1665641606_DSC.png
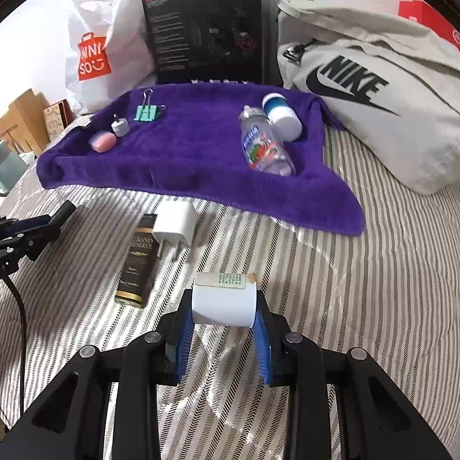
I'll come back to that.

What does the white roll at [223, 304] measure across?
around 1.2 inches
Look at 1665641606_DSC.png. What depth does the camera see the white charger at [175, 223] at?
around 6.0 inches
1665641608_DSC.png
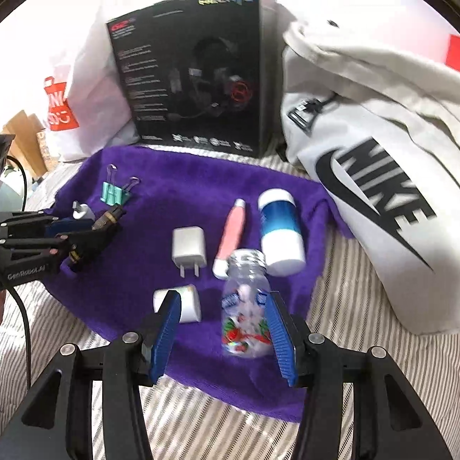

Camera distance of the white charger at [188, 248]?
around 7.2 inches
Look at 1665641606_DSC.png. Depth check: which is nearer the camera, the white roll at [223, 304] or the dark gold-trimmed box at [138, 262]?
the white roll
